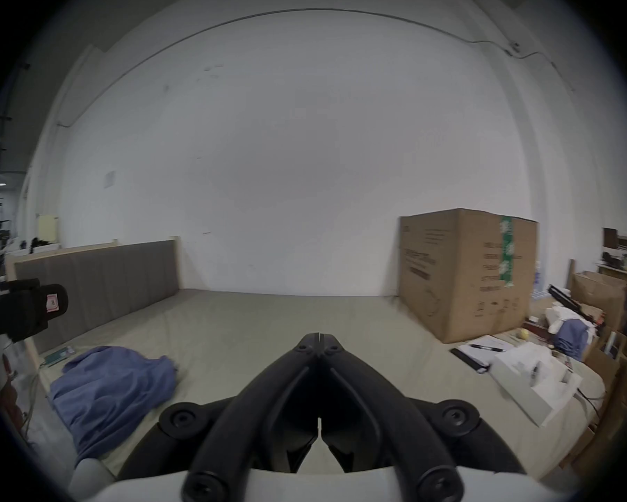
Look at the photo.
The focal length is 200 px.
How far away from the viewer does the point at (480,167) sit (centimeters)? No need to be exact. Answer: About 103cm
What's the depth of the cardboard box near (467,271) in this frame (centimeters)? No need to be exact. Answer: About 55cm
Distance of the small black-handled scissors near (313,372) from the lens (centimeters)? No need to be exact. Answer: This photo doesn't show any small black-handled scissors.
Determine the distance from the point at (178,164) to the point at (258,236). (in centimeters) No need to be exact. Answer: About 87cm
